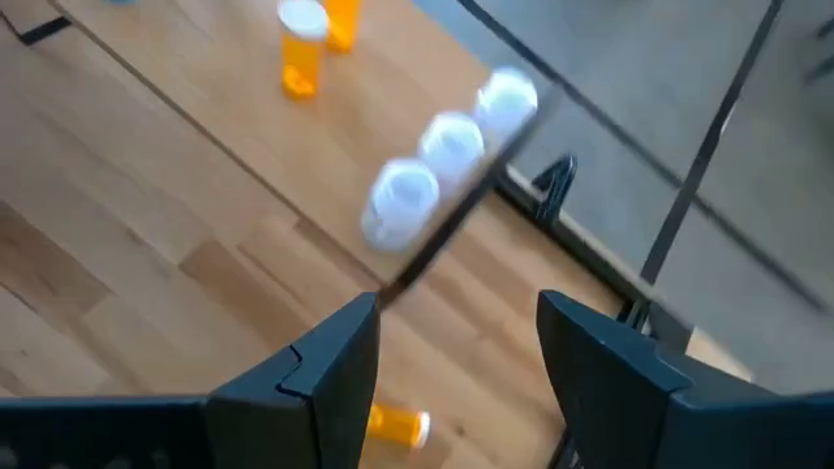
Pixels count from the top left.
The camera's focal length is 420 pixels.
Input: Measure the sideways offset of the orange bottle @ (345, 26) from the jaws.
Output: Roughly 65mm to the left.
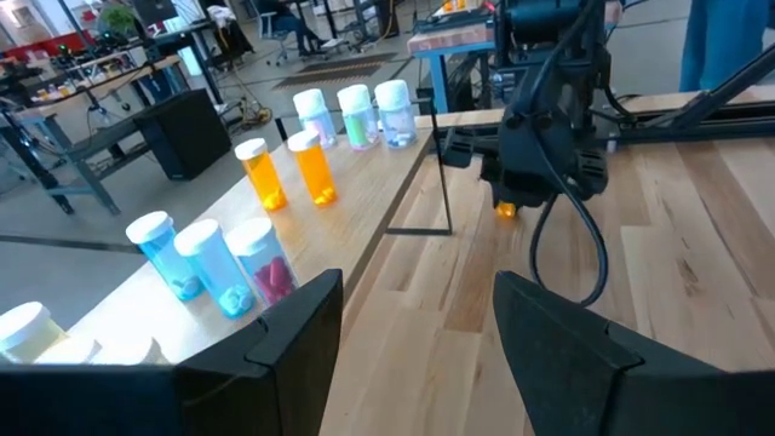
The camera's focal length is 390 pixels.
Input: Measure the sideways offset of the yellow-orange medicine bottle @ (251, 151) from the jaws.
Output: Roughly 128mm to the left.
